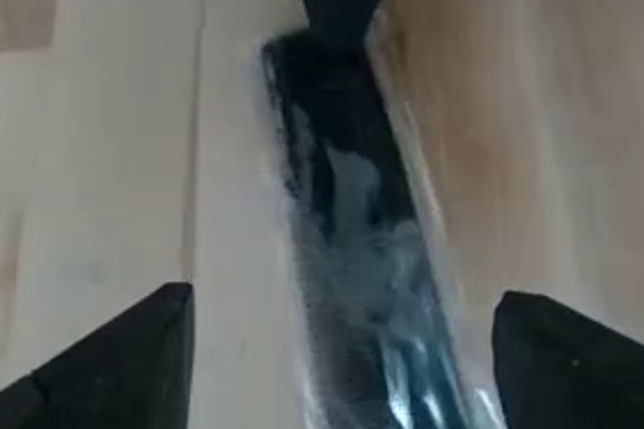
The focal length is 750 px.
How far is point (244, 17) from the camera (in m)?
0.206
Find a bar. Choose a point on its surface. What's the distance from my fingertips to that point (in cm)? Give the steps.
Where the fingertips would meet: at (345, 313), depth ≈ 10.9 cm
Bar: at (370, 322), depth ≈ 16.5 cm
Forward = object depth - fingertip depth = 16.5 - 10.9 = 5.6 cm
Right of the fingertips ≈ 1.1 cm
Down from the fingertips ≈ 1.2 cm
Distance = sqrt(forward^2 + right^2 + down^2) = sqrt(5.6^2 + 1.1^2 + 1.2^2) = 5.8 cm
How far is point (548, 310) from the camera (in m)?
0.095
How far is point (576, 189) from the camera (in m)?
0.175
